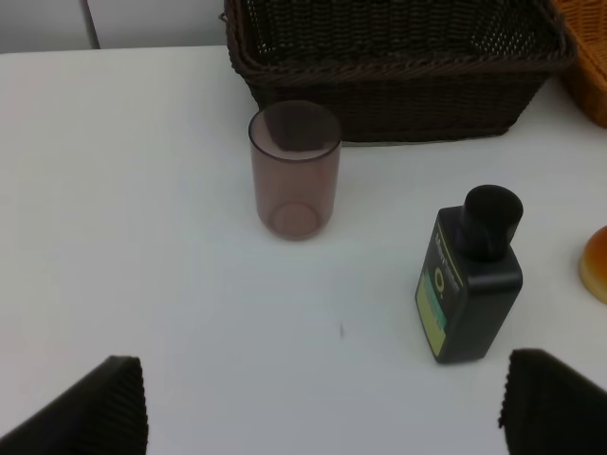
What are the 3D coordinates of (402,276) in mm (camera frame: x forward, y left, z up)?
(454, -74, -36)

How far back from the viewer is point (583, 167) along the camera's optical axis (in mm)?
542

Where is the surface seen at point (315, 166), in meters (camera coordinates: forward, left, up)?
(0.407, -0.005, 0.046)

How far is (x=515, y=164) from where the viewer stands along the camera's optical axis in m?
0.54

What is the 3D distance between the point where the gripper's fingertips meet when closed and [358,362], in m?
0.29

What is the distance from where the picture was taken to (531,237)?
485 millimetres

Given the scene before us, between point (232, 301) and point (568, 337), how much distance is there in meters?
0.25

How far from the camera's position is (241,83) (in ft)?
1.97

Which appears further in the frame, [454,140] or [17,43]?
[17,43]

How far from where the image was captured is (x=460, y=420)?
382 mm

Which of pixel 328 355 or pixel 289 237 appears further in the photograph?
pixel 289 237

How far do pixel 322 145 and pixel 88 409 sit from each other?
0.35 meters

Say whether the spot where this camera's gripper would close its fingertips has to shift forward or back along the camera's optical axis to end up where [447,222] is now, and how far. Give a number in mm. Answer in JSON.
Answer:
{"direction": "forward", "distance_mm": 236}

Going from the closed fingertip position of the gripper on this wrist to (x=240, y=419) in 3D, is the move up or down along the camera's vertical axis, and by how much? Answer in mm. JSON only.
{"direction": "down", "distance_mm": 93}

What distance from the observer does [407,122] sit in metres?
0.52

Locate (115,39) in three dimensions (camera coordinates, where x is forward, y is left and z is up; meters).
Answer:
(0.649, 0.216, 0.214)

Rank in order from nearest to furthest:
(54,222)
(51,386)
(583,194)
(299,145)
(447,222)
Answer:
(447,222), (51,386), (299,145), (54,222), (583,194)

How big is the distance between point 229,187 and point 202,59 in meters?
0.19

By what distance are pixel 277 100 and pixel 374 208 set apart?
0.12 meters

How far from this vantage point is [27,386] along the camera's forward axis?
0.39m

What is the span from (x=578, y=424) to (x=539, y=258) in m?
0.41

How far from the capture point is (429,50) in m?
0.63

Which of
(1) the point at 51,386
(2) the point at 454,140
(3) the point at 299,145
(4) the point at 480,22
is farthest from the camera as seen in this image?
(4) the point at 480,22

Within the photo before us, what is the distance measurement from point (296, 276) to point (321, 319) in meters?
0.04

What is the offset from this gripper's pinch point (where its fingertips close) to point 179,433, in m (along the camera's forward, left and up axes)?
(0.246, 0.085, -0.099)

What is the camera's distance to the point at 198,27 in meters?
0.65

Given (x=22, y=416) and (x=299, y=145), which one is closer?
(x=22, y=416)
